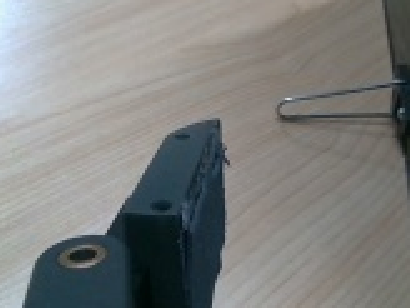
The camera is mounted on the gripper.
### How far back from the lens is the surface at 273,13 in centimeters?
35.0 cm.

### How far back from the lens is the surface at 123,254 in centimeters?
7.3 cm.

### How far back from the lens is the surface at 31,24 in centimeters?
30.5 cm.

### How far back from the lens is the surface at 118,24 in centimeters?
31.7 cm.

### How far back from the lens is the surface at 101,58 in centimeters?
29.7 cm.

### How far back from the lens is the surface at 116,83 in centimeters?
28.8 cm.

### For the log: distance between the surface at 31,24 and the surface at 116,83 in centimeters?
6.0 cm.

